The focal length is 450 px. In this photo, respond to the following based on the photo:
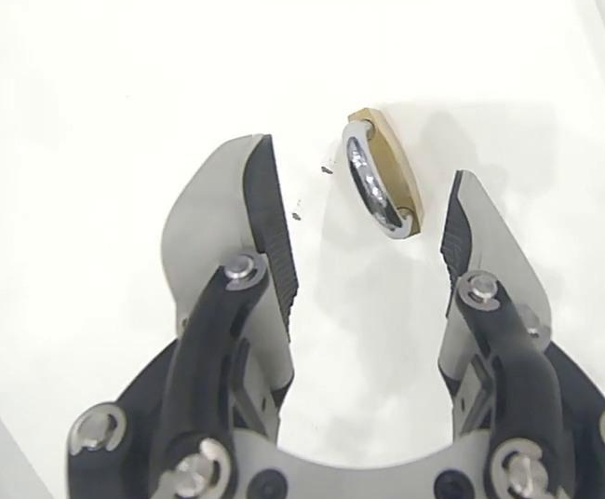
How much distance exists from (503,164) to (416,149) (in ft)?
0.11

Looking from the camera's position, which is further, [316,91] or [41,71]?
[41,71]

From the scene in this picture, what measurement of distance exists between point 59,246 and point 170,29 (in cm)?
11.6

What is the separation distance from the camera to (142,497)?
0.245 ft

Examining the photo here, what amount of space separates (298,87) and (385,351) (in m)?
0.12

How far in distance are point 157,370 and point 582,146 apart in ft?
0.50

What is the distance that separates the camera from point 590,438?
70 mm

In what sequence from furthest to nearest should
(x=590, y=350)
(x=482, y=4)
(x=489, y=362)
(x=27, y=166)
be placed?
(x=27, y=166) > (x=590, y=350) > (x=482, y=4) > (x=489, y=362)

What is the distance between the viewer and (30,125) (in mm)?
214

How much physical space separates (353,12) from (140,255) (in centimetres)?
14.2

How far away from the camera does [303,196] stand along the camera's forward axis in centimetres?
18.5

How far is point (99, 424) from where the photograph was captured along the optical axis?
0.269 feet

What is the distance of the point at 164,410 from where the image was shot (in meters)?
0.08

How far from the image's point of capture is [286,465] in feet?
0.23

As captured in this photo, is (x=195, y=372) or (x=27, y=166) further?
(x=27, y=166)

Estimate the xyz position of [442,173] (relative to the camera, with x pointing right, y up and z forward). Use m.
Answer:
(0.054, 0.029, 0.165)

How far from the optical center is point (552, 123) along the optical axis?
0.484 ft

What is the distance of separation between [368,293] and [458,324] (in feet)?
0.34

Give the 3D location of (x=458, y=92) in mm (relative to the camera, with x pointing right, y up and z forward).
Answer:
(58, 58, 155)

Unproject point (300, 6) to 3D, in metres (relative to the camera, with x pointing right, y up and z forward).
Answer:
(-0.002, 0.094, 0.163)

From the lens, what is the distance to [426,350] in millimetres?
188

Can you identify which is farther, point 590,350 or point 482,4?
point 590,350

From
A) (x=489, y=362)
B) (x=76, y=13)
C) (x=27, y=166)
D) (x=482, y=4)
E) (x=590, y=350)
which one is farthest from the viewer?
(x=27, y=166)
